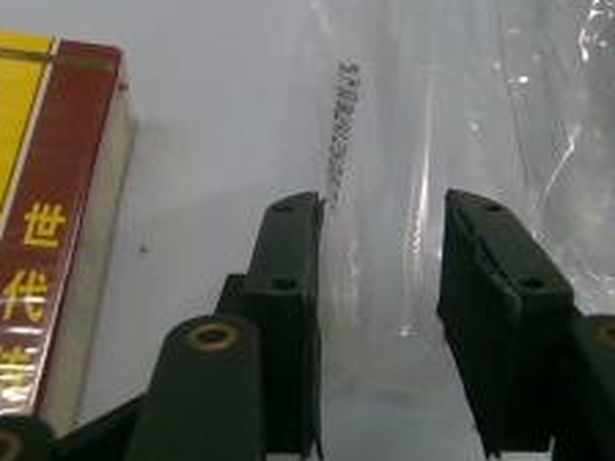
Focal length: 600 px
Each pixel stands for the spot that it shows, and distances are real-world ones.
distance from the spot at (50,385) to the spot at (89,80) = 49 millimeters.
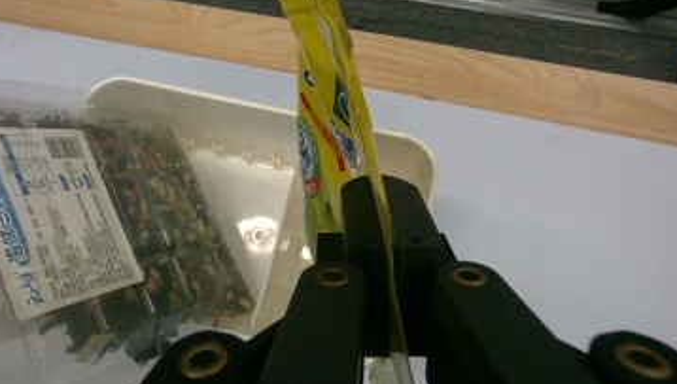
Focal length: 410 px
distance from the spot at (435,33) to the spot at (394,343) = 1136 millimeters.
